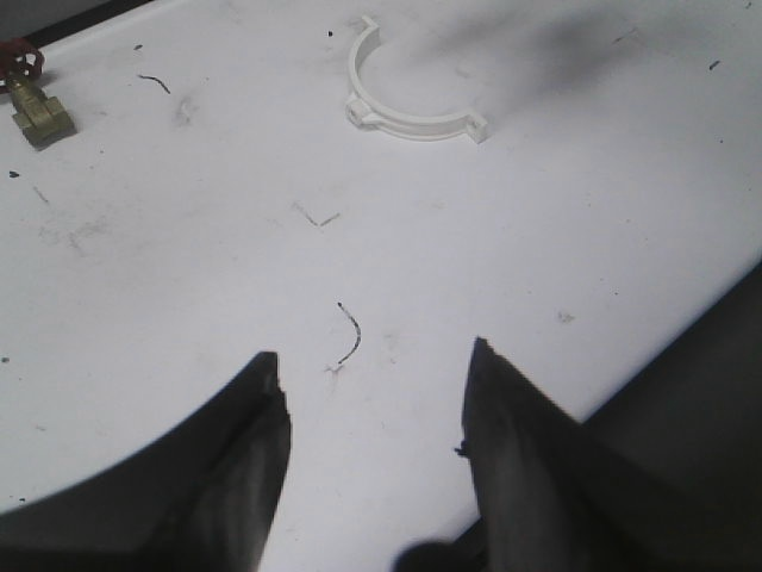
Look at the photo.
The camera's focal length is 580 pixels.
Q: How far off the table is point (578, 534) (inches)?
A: 10.7 in.
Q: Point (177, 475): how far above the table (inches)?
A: 10.7 in.
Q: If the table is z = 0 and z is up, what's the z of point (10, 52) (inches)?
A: 1.6 in.
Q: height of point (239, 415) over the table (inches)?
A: 10.2 in.
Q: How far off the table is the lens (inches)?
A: 13.8 in.
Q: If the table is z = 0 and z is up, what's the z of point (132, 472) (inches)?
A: 10.7 in.
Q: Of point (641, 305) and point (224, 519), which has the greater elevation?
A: Point (224, 519).
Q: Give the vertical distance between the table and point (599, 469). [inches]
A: 10.7 in.
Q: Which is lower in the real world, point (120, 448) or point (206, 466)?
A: Point (120, 448).
